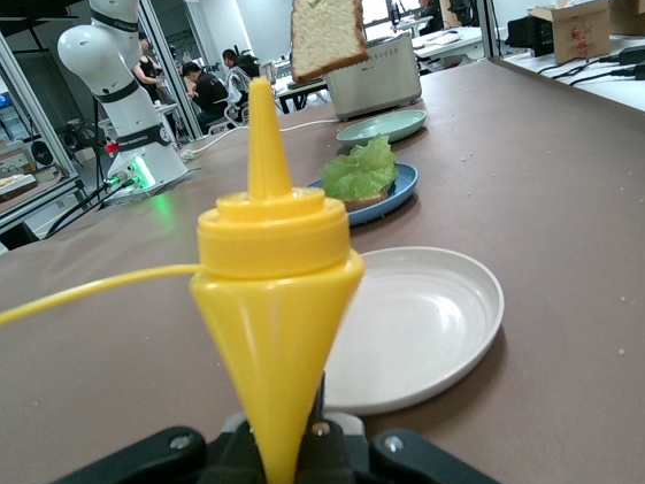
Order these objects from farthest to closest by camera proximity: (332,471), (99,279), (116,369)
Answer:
(99,279) > (116,369) > (332,471)

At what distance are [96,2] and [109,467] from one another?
1.15 meters

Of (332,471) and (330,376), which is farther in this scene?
(330,376)

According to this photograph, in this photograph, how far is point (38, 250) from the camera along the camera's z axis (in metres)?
0.93

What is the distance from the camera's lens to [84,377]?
17.36 inches

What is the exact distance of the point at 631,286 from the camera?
331 mm

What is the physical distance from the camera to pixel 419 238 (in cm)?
50.0

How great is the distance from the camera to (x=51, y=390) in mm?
437

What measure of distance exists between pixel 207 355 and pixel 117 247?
462mm

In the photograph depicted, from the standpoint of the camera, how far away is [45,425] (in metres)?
0.39

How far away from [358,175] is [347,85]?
66.2 cm

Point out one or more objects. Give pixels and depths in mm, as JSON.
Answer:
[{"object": "bottle", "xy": [275, 301], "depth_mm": 100}]

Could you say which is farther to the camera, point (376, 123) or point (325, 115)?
point (325, 115)

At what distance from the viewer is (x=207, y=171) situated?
1.16 metres

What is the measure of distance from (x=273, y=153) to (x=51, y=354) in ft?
1.68

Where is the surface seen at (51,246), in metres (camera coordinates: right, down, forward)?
(-0.559, 0.009, 0.923)

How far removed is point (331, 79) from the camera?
47.45 inches

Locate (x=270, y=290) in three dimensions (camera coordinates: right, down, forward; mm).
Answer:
(-12, 11, 100)
